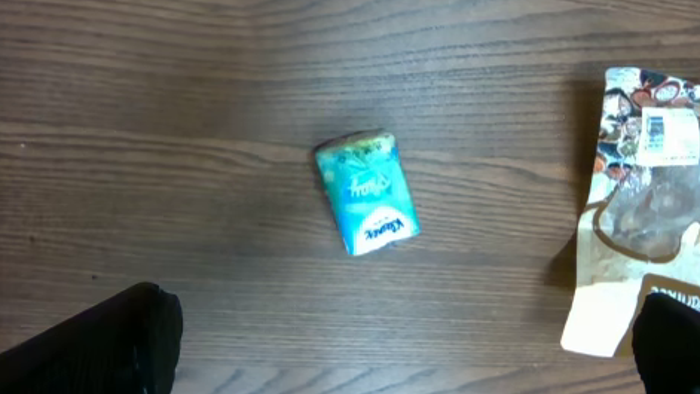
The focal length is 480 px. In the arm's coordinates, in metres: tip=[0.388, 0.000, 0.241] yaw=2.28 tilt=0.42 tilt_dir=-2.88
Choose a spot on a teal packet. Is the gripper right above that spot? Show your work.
Teal packet: at (360, 165)
Where the gripper would land: (338, 170)
Gap right in the image ≈ 0.014 m
Gap up in the image ≈ 0.002 m
Image right, in the arm's axes = (cos(yaw), sin(yaw)) = (cos(2.28), sin(2.28)) = (-0.651, 0.759)
Image up, in the arm's axes = (-sin(yaw), cos(yaw)) = (-0.759, -0.651)
Move = gap right × image right + gap up × image up = 0.014 × (-0.651, 0.759) + 0.002 × (-0.759, -0.651) = (-0.011, 0.009) m
Goal = tip + move = (0.388, 0.000) + (-0.011, 0.009) = (0.377, 0.009) m
Length of the move = √((-0.011)² + 0.009²) = 0.014 m
Lined up (within 0.02 m)? 0.014 < 0.02, so yes
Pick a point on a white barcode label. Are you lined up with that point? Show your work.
White barcode label: at (671, 136)
Where the gripper would land: (338, 170)
Gap right in the image ≈ 0.220 m
Gap up in the image ≈ 0.022 m
Image right, in the arm's axes = (cos(yaw), sin(yaw)) = (cos(2.28), sin(2.28)) = (-0.651, 0.759)
Image up, in the arm's axes = (-sin(yaw), cos(yaw)) = (-0.759, -0.651)
Move = gap right × image right + gap up × image up = 0.220 × (-0.651, 0.759) + 0.022 × (-0.759, -0.651) = (-0.160, 0.153) m
Goal = tip + move = (0.388, 0.000) + (-0.160, 0.153) = (0.228, 0.153) m
Length of the move = √((-0.160)² + 0.153²) = 0.221 m
Lined up (within 0.02 m)? 0.221 ≥ 0.02, so no
